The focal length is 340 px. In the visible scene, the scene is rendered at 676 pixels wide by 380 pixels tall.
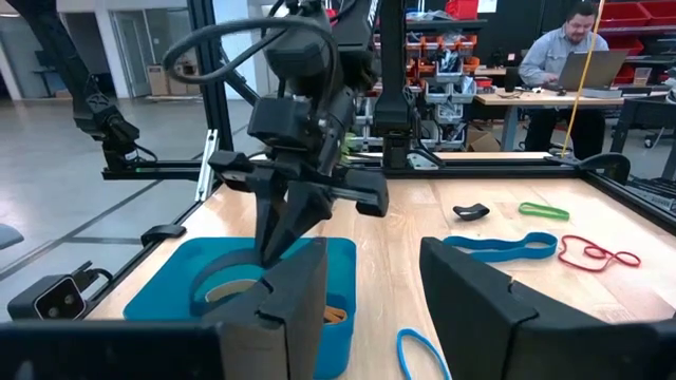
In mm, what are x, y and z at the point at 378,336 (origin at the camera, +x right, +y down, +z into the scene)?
(37, 135, 320)

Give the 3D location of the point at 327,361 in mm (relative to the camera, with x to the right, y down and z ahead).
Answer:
(-9, 133, 268)

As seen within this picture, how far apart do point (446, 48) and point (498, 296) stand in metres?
2.181

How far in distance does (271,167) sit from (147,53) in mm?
5928

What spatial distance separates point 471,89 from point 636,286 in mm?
1904

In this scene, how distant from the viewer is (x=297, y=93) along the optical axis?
1.106ft

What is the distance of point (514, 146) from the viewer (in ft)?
8.352

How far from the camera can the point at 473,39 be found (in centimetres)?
200.2

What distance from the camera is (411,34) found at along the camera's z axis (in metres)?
2.055

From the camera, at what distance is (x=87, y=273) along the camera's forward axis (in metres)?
0.373

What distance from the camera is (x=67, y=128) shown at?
4.490 m

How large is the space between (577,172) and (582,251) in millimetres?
299

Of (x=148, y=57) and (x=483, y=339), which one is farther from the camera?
(x=148, y=57)

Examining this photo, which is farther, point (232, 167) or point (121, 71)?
point (121, 71)

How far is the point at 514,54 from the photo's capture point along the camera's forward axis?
3.958 metres

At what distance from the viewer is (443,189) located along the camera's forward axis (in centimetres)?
63.9

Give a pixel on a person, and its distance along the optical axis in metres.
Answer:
(570, 48), 2.351 metres

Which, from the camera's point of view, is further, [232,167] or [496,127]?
[496,127]
